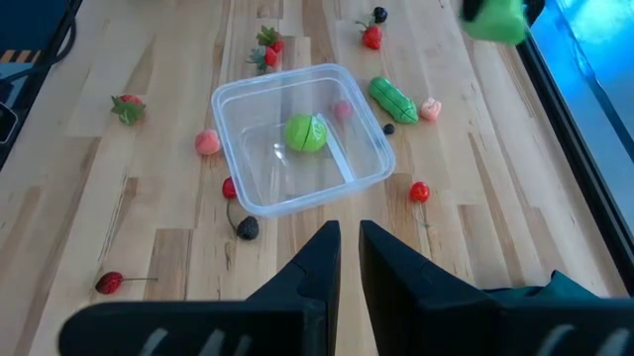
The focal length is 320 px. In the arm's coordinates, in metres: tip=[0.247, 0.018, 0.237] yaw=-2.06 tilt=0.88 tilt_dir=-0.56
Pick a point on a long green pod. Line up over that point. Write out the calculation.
Long green pod: pixel (395, 99)
Where the gripper would land: (309, 319)
Gap right in the image: about 0.113 m
Gap up in the image: about 0.281 m
Image right, in the arm's axes = (cos(yaw), sin(yaw)) = (cos(-2.06), sin(-2.06)) = (-0.470, -0.883)
Image up, in the arm's axes = (-sin(yaw), cos(yaw)) = (0.883, -0.470)
Move = gap right * image right + gap up * image up = 0.113 * (-0.470, -0.883) + 0.281 * (0.883, -0.470) = (0.195, -0.232) m
Goal = tip + move = (0.247, 0.018) + (0.195, -0.232) = (0.442, -0.214) m
Length of the move = sqrt(0.195^2 + (-0.232)^2) = 0.303 m
Lined up before the move (within 0.02 m)? 0.303 >= 0.02, so no
